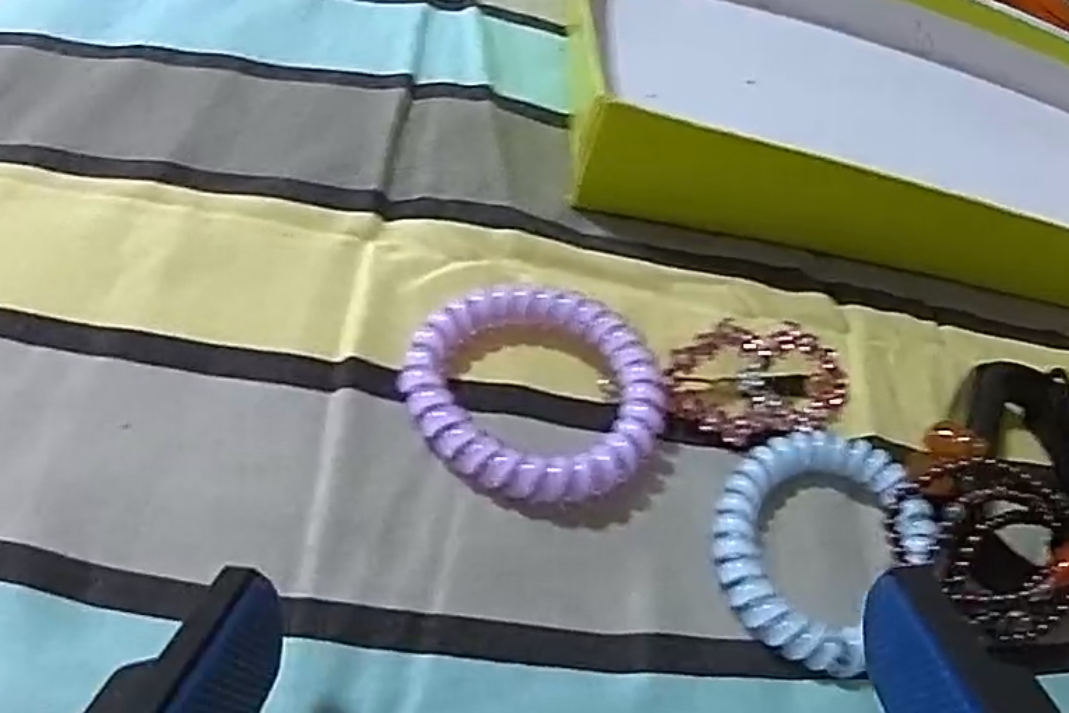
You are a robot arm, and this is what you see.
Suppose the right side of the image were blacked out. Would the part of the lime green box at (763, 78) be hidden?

yes

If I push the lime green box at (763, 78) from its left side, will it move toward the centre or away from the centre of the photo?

away from the centre

